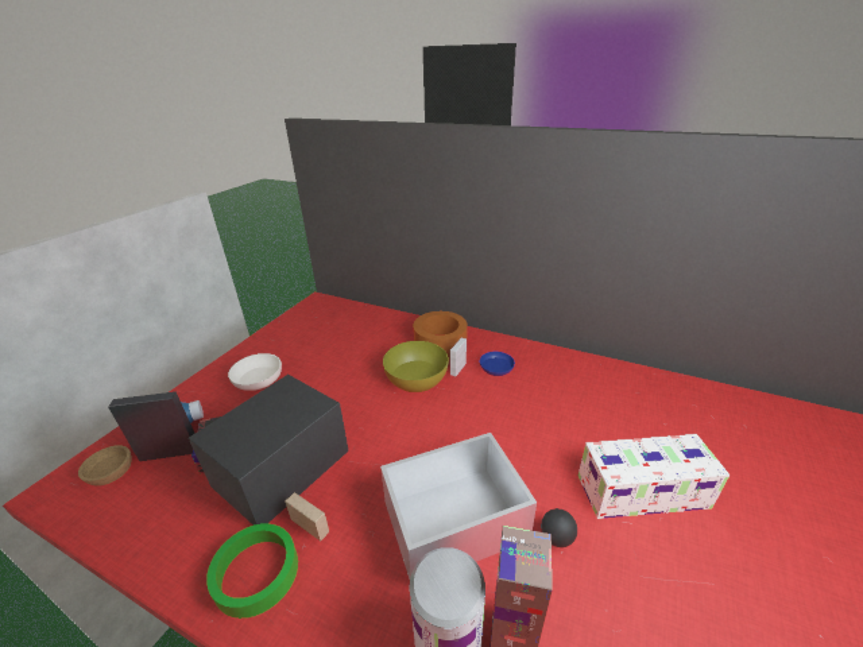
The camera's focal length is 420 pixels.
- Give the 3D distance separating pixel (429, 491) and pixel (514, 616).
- 8.9 in
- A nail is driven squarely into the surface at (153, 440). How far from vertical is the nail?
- 90°
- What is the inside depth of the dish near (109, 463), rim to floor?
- 0.5 in
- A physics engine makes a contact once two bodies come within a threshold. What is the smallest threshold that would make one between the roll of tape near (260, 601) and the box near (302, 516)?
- 0.8 in
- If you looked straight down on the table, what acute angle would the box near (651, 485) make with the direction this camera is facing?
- 86°
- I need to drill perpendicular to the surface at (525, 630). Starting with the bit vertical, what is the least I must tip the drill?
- 90°
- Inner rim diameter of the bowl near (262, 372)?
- 3.5 in
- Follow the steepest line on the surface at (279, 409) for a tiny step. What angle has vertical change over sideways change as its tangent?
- 0°
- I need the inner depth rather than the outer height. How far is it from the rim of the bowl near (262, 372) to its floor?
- 0.9 in
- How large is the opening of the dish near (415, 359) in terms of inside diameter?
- 4.6 in
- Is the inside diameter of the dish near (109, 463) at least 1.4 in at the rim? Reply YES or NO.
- YES
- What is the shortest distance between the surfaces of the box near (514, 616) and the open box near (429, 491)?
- 2.1 in
